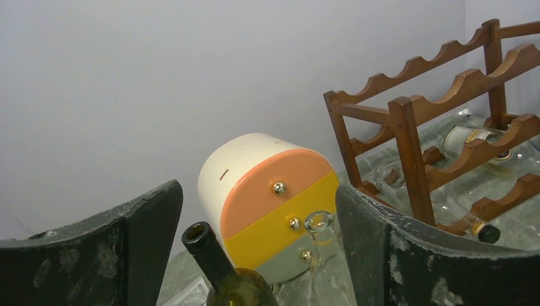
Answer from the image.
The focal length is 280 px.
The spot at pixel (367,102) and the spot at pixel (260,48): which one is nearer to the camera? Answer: spot at pixel (260,48)
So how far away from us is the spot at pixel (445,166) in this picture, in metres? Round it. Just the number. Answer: 0.62
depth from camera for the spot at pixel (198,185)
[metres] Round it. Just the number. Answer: 0.54
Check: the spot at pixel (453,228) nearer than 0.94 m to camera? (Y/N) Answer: Y.
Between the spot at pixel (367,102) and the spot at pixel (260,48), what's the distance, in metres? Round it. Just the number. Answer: 0.32
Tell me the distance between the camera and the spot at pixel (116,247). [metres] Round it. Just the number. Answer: 0.09
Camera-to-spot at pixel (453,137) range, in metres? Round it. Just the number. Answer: 0.59
